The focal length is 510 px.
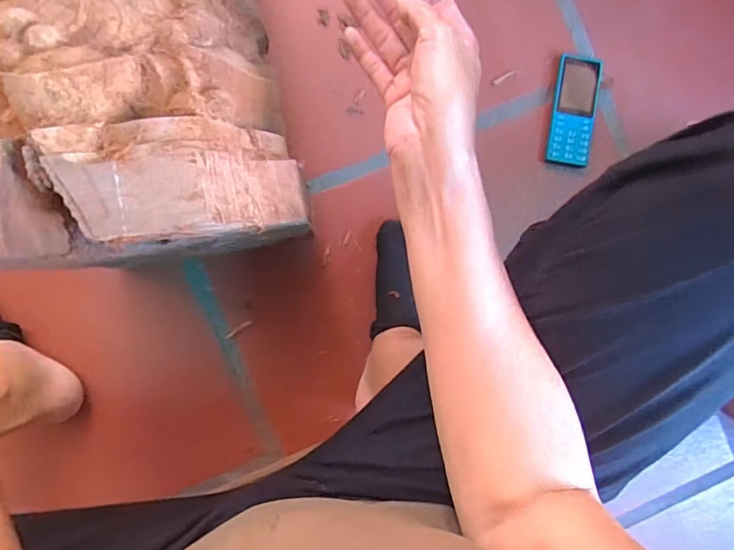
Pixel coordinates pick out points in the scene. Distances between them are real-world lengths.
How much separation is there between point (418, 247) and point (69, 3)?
0.823 feet

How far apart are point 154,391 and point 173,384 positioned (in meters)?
0.022

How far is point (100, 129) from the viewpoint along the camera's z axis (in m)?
0.295

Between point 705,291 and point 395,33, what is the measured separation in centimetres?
25.7

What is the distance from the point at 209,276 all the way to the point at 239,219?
29.6 centimetres

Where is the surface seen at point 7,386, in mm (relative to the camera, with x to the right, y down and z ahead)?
(-339, 105, 502)

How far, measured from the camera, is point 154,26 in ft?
1.052

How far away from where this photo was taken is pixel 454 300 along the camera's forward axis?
0.295 m

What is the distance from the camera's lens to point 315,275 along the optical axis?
59.0cm

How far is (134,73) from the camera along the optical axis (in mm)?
308

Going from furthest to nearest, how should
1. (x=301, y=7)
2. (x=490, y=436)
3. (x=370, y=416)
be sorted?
1. (x=301, y=7)
2. (x=370, y=416)
3. (x=490, y=436)

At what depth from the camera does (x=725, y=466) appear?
0.613 meters

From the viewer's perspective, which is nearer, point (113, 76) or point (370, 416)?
point (113, 76)

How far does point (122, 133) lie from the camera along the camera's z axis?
0.964ft

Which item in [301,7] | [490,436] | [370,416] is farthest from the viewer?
[301,7]

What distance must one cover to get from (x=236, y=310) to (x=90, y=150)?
32.0 centimetres

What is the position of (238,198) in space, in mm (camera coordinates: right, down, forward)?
(-78, -46, 315)

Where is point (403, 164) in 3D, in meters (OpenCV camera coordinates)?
(0.023, -0.067, 0.308)

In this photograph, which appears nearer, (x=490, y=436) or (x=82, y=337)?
(x=490, y=436)

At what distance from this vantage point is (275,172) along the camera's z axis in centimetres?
34.0

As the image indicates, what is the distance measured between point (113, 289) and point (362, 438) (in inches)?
13.71

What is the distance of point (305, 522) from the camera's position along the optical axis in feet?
0.895

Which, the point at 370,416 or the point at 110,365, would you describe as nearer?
the point at 370,416
